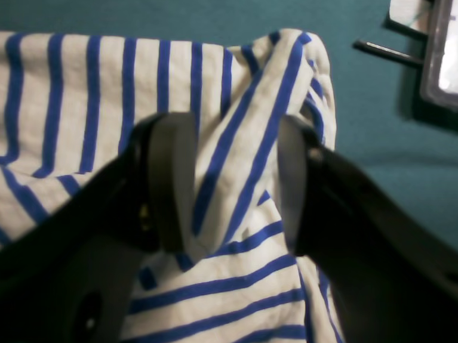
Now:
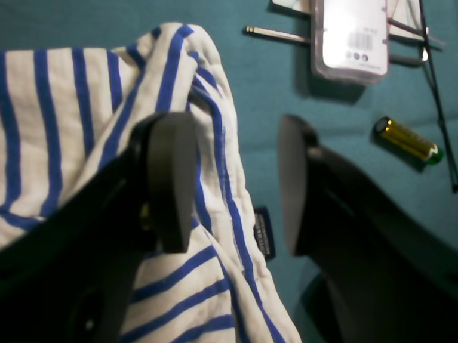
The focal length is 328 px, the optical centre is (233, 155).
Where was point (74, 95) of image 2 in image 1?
[188, 86]
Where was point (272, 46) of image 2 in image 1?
[382, 64]
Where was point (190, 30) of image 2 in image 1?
[308, 38]
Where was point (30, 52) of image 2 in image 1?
[156, 41]
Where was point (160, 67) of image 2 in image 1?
[280, 70]
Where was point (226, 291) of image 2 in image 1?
[300, 301]
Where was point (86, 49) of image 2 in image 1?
[204, 45]
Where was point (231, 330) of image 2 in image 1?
[303, 341]
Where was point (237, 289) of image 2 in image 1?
[311, 301]
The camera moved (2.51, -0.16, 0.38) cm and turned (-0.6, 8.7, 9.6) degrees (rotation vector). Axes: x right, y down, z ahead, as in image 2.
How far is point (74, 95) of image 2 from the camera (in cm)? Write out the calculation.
Same point in image 1: (188, 86)
Lens distortion: small
Corrected for the turn = (188, 86) rotated by (0.6, -8.7, -9.6) degrees = (124, 93)
Parallax in x = 124 - 74 = 50 px
Pixels from centre = 124 - 233 = -109 px
Depth = (focal length * move right - pixels from centre * move ahead) / parallax = (328 * 2.51 - (-109) * 0.38) / 50 = (823.28 - (-41.42)) / 50 = 864.7 / 50 = 17.3 cm
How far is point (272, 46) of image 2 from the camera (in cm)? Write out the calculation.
Same point in image 1: (382, 64)
Lens distortion: small
Corrected for the turn = (382, 64) rotated by (0.6, -8.7, -9.6) degrees = (310, 47)
Parallax in x = 310 - 272 = 38 px
Pixels from centre = 310 - 233 = 77 px
Depth = (focal length * move right - pixels from centre * move ahead) / parallax = (328 * 2.51 - 77 * 0.38) / 38 = (823.28 - 29.26) / 38 = 794.02 / 38 = 20.9 cm
